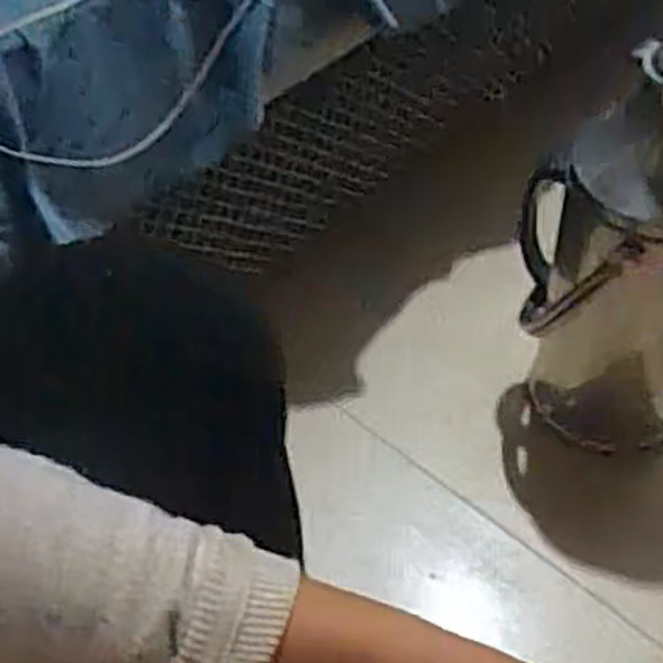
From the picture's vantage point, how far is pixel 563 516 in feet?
2.834

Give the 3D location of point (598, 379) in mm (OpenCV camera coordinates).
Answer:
(265, 47, 916)

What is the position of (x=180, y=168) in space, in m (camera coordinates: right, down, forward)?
(-0.118, -0.128, 0.756)

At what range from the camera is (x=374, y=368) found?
0.952 m

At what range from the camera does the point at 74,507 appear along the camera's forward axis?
327 millimetres

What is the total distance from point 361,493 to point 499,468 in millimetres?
136

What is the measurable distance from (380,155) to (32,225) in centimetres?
41.0

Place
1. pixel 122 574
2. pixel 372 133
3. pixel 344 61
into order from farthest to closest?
1. pixel 372 133
2. pixel 344 61
3. pixel 122 574

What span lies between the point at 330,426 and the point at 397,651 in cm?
59.1

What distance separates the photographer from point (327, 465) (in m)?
0.902

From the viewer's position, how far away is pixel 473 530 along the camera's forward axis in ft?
2.831

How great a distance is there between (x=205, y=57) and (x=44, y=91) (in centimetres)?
12.1

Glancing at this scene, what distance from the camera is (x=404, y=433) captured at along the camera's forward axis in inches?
36.23

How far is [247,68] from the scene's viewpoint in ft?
2.487

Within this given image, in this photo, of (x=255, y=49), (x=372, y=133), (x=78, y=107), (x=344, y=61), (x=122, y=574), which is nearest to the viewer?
(x=122, y=574)

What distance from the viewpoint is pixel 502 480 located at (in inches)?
35.01

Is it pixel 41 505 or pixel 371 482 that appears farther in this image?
pixel 371 482

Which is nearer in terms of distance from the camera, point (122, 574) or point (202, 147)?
point (122, 574)

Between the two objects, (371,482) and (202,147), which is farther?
(371,482)

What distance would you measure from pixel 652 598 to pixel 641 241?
32.1 cm

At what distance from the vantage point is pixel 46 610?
311mm

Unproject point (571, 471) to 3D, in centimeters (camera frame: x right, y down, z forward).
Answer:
(23.3, 13.6, 89.1)
